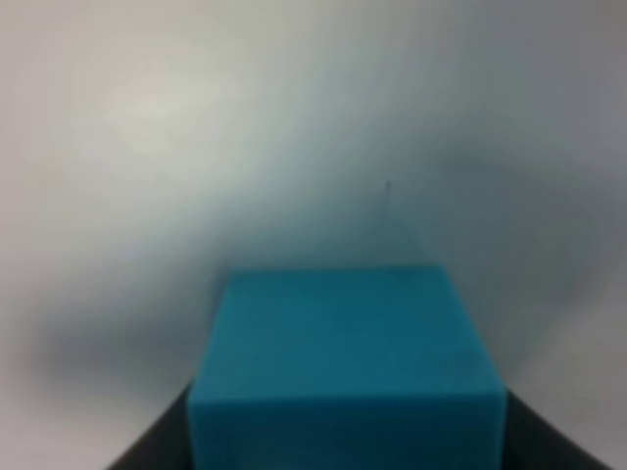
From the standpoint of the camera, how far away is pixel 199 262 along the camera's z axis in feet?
0.458

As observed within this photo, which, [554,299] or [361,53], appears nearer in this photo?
[361,53]

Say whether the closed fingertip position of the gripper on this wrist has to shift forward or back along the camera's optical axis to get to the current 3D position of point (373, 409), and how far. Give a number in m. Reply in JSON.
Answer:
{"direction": "back", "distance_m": 0.022}

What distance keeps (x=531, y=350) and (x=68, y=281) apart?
0.113 m

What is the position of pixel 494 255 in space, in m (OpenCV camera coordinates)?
(0.041, 0.004, 0.139)

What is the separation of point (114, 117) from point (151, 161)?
1.2cm

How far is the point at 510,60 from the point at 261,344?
0.077 metres

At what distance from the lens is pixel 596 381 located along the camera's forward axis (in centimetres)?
15.1

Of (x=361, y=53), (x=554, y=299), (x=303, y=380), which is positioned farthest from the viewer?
(x=554, y=299)

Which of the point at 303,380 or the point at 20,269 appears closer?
the point at 303,380

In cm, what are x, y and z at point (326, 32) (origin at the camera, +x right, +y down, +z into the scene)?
(0.2, -4.1, 12.1)

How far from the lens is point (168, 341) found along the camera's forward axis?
14.7 centimetres

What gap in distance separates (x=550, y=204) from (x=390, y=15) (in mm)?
55

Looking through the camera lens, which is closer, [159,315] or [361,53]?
[361,53]

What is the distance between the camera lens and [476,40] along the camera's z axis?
12.2 cm

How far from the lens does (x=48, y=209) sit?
0.135 metres

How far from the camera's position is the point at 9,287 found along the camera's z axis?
14.2 cm

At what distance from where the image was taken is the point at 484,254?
13.9 centimetres

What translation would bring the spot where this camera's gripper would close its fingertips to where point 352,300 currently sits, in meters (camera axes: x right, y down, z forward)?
(0.005, -0.016, 0.009)

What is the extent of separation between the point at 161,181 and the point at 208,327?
0.038m

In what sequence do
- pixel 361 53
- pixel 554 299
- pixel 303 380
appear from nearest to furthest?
1. pixel 303 380
2. pixel 361 53
3. pixel 554 299

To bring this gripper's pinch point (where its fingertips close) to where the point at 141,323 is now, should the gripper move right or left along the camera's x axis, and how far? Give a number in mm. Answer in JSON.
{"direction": "left", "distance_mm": 45}

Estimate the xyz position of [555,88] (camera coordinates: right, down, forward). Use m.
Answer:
(0.050, -0.031, 0.125)

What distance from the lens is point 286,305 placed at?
127 mm

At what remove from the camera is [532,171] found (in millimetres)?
132

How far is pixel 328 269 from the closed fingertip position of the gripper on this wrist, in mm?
30
